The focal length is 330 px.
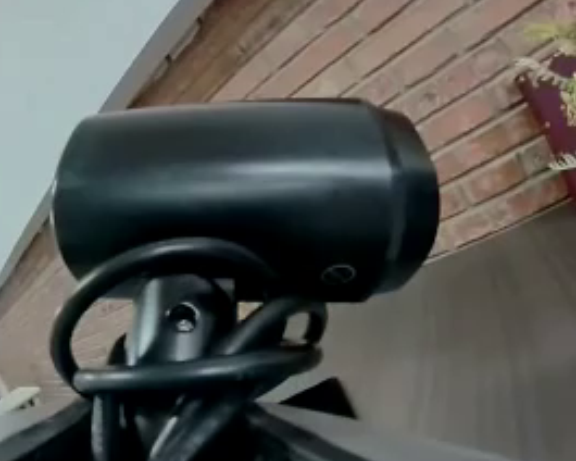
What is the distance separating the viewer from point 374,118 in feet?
0.384

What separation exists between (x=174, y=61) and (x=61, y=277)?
45.43 inches

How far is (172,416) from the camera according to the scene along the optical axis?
0.087 m

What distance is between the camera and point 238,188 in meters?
0.100

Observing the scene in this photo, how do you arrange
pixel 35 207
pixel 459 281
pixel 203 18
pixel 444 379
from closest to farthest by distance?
1. pixel 444 379
2. pixel 459 281
3. pixel 203 18
4. pixel 35 207

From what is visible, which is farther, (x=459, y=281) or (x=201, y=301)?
(x=459, y=281)

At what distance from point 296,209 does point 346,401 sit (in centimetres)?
38.5

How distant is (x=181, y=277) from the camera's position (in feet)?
0.316

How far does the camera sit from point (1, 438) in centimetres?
5.0

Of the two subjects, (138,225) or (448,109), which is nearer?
(138,225)

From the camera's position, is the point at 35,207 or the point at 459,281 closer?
the point at 459,281

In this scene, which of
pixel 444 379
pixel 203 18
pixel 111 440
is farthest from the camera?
pixel 203 18

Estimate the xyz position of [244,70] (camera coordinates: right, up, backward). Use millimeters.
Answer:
(-77, 349, -683)

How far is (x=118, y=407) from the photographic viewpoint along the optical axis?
8.2 centimetres

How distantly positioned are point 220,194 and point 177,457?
80 millimetres

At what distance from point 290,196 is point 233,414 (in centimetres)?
6.8

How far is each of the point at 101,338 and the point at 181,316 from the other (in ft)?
4.985

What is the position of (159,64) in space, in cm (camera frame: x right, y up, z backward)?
(-29.7, 43.1, -73.6)

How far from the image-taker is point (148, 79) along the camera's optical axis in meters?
0.739

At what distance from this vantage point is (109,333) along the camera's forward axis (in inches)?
49.21

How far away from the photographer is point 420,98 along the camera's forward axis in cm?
60.0

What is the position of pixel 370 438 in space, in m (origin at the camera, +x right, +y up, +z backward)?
(0.025, -0.053, -0.082)

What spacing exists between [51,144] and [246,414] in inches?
40.73
